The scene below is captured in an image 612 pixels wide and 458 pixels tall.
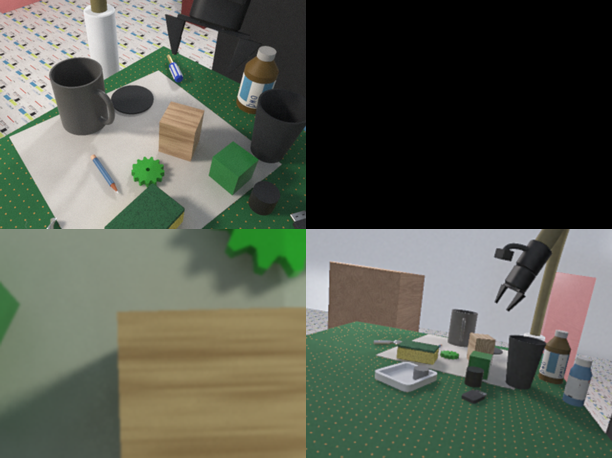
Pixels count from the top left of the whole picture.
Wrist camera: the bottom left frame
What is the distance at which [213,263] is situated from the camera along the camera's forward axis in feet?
0.895

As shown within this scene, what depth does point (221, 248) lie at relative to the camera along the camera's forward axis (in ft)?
0.897

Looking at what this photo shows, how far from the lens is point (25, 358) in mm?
268

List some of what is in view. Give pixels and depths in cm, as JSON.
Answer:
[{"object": "block", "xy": [232, 413], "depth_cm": 19.4}]

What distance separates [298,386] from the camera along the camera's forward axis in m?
0.195
